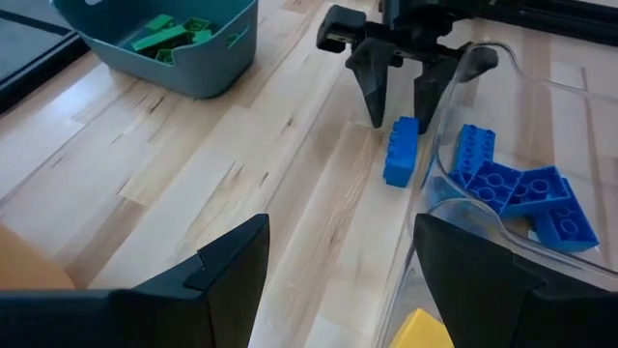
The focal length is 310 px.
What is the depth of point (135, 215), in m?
0.286
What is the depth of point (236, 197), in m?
0.300
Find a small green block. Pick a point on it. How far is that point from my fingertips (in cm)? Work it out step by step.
Where the fingertips would meet: at (340, 231), depth ≈ 11.0 cm
Small green block: at (161, 22), depth ≈ 40.3 cm
Ahead = object depth - fingertip depth = 40.3 - 11.0 = 29.3 cm
Right of the fingertips ≈ -20.5 cm
Down from the fingertips ≈ -21.9 cm
Straight-line distance = √(ahead² + right² + down²) = √(29.3² + (-20.5)² + (-21.9)²) = 41.9 cm
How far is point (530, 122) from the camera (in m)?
0.370
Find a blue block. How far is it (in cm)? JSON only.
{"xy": [563, 228], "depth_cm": 25.3}
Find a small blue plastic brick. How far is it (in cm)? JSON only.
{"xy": [400, 162], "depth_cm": 29.0}
